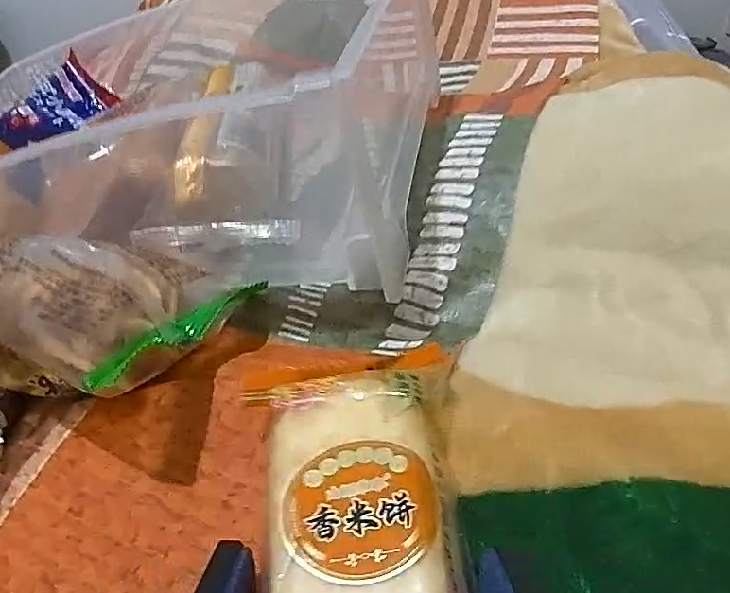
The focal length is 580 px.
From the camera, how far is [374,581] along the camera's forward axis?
88 millimetres

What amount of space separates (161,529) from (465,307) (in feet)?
0.356

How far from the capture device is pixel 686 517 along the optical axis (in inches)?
4.19

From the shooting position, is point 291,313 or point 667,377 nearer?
point 667,377

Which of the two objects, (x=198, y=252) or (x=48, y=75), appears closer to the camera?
(x=198, y=252)

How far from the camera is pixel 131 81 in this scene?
0.291m

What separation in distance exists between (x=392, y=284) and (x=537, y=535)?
0.295ft

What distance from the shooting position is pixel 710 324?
15.3 centimetres

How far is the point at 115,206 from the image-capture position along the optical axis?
17.2cm

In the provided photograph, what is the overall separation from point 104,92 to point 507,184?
0.212 meters

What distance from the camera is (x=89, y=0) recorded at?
4.522 ft

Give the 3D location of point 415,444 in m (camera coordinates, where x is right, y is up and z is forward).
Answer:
(0.010, -0.028, 0.111)

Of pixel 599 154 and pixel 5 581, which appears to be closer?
pixel 5 581

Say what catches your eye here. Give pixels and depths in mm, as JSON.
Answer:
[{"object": "orange-labelled rice cracker pack", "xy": [362, 547], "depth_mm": 93}, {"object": "plush blanket", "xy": [682, 319], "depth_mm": 157}]

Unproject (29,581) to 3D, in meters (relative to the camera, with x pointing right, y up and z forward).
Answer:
(-0.089, -0.070, 0.121)

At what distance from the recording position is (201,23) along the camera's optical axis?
0.877 feet

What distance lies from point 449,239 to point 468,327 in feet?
0.111

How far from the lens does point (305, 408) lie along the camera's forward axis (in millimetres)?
122
